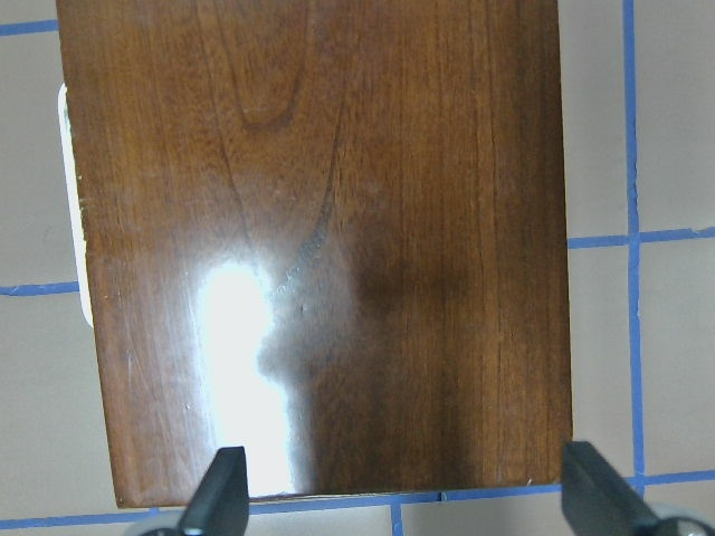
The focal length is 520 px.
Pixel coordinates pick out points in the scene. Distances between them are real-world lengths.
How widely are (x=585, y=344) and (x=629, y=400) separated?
7.3cm

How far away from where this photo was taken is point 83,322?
502 mm

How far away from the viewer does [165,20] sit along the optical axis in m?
0.276

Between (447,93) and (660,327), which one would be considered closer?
(447,93)

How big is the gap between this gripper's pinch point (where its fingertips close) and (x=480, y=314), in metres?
0.140

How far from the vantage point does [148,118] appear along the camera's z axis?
0.280 m

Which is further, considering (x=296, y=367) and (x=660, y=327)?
(x=660, y=327)

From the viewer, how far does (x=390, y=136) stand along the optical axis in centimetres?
27.9

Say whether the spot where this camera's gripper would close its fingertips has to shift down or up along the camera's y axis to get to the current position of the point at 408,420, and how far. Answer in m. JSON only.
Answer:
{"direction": "down", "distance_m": 0.028}

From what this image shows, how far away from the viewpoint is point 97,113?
28.0 cm

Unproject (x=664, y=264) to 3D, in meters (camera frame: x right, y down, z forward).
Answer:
(0.290, -0.003, 0.496)

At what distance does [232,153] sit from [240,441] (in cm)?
16.1

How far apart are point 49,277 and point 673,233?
600 mm

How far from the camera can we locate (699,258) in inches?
19.50

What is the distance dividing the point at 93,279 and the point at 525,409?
0.252 metres

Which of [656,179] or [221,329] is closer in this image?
[221,329]

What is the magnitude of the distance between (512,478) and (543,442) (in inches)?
1.07

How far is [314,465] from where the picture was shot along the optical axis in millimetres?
293

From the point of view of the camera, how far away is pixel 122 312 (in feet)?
0.947

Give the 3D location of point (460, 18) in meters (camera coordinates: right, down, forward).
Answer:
(0.052, -0.132, 0.274)

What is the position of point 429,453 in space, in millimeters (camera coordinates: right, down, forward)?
(38, 106, 292)

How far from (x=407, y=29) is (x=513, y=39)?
5.7cm

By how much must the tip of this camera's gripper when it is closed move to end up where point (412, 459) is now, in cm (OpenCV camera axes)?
(1.7, 5.1, 13.2)

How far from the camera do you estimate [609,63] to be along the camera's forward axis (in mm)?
479

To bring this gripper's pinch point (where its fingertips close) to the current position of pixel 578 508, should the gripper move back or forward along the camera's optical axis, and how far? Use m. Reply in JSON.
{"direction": "back", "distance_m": 0.025}
